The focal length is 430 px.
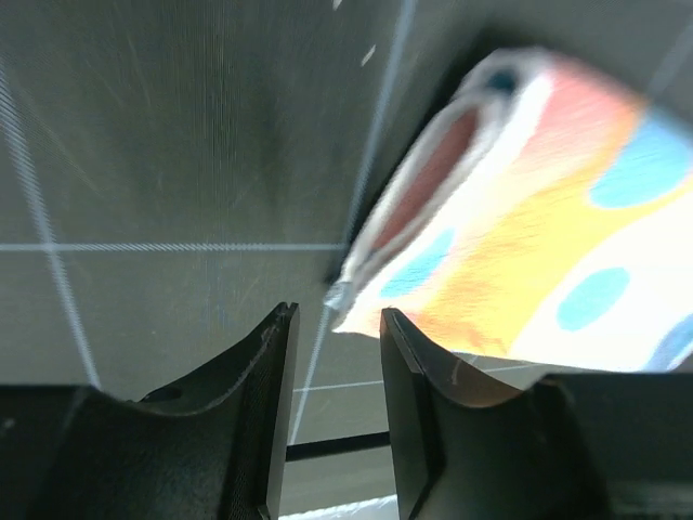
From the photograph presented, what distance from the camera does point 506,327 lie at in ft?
0.682

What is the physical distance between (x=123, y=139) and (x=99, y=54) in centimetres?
2.3

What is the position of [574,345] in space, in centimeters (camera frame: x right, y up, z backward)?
(12.9, -4.7, -24.0)

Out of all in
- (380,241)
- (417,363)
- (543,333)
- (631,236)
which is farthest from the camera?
(543,333)

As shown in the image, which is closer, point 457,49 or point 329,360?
point 457,49

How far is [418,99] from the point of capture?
0.445 feet

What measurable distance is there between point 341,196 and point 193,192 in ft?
0.167

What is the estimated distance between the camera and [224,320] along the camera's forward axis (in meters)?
0.186

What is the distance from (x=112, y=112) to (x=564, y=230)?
164 millimetres

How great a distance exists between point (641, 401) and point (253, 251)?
0.143 m

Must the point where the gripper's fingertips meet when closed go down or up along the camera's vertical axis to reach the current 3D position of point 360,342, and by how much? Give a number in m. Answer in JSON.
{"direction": "down", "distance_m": 0.024}

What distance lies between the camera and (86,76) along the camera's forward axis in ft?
0.358

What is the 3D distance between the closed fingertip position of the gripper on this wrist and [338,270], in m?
0.035

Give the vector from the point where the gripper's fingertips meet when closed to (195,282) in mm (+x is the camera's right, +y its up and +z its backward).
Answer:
(-56, 10, -17)

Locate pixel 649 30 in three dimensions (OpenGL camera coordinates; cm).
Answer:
(9.9, 7.6, -13.8)

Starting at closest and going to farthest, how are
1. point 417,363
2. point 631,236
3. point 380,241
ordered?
point 417,363 → point 380,241 → point 631,236

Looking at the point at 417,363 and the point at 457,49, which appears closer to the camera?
the point at 417,363

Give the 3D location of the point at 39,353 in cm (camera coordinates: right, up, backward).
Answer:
(-12.7, -3.8, -17.3)

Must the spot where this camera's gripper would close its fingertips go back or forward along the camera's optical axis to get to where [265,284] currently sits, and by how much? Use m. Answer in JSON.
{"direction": "forward", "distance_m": 0.028}

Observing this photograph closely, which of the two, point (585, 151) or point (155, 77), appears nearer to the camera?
point (155, 77)

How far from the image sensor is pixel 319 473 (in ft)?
1.086

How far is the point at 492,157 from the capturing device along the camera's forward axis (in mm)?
125

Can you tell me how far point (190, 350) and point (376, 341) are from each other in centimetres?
9.3

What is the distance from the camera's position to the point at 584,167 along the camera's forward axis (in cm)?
14.3

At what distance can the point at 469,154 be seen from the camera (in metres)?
0.128

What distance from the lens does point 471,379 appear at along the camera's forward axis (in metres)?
0.081

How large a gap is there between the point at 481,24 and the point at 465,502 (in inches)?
4.89
